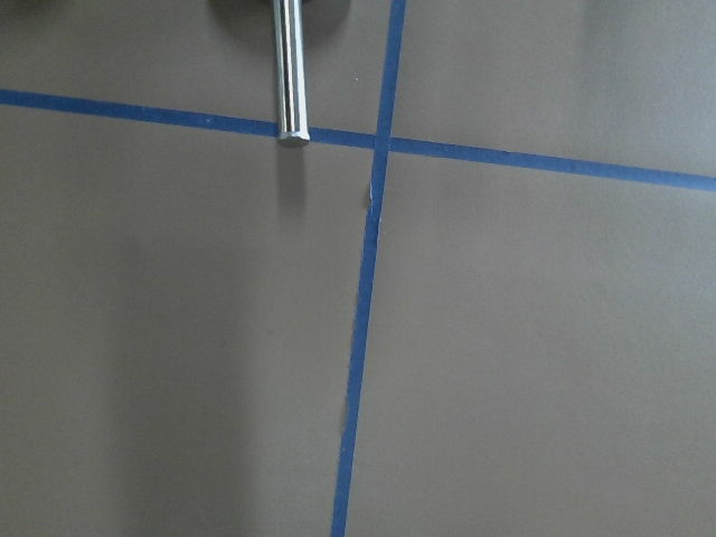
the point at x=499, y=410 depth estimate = 37 centimeters
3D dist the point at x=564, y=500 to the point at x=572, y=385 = 8 centimeters
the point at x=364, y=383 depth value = 36 centimeters
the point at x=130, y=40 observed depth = 34 centimeters
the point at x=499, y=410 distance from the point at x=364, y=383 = 10 centimeters
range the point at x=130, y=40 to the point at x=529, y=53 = 27 centimeters
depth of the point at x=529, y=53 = 36 centimeters
